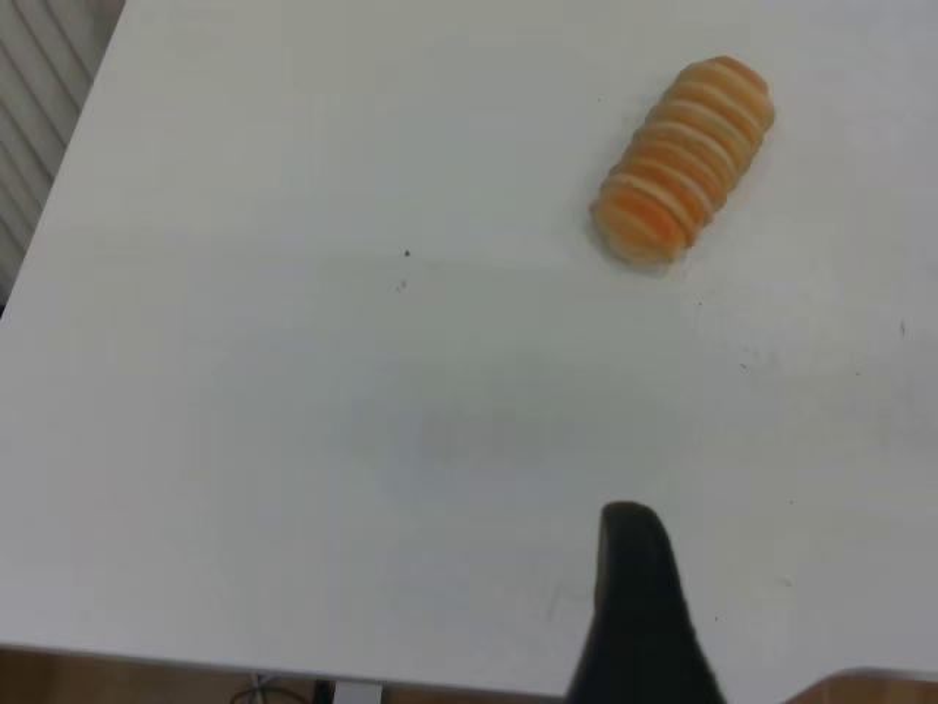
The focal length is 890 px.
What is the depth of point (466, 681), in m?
0.406
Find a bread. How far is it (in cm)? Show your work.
Pixel: (698, 140)
Edges: (638, 131), (728, 191)
Span in pixels = sqrt((728 - 638)**2 + (191 - 131)**2) = 108 px
Actual span ~ 6.1 cm
Depth = focal length * actual span / span in pixels = 890 * 6.1 / 108 = 50.3 cm
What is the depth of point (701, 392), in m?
0.471
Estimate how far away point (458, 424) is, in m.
0.461
